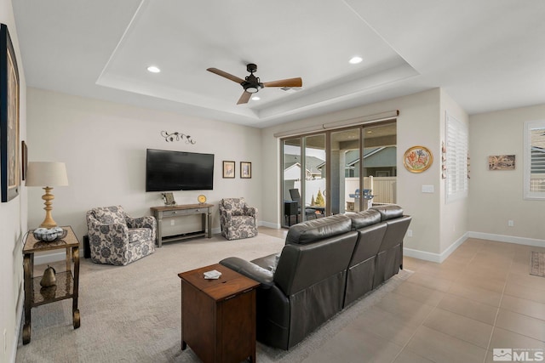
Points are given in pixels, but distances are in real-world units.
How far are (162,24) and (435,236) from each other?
4.64 meters

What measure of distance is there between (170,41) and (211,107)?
7.20 feet

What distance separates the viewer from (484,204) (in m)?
5.57

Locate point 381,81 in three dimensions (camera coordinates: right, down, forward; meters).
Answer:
(1.63, -1.51, 3.96)

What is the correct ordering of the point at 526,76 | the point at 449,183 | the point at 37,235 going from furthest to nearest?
the point at 449,183 > the point at 526,76 > the point at 37,235

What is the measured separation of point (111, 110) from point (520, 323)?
624cm

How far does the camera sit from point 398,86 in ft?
12.9

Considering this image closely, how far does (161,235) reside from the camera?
5.03m

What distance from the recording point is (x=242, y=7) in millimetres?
2445

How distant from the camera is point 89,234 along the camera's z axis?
400 centimetres

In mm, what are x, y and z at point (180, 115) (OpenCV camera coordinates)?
(-1966, -1426, 5656)

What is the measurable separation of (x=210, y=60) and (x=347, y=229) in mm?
2826

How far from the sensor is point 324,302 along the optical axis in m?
2.23

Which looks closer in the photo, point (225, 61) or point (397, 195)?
point (225, 61)

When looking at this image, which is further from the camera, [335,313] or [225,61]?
[225,61]

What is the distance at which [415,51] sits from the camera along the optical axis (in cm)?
290

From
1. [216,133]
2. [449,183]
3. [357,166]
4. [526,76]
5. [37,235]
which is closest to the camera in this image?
[37,235]

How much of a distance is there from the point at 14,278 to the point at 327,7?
11.5 feet

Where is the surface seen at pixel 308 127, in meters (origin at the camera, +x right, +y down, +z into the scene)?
(0.82, -1.22, 5.99)

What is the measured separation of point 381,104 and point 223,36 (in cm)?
305

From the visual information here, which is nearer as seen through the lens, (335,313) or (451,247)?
(335,313)

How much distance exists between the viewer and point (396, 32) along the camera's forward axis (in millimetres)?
2512

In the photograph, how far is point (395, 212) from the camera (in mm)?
3148
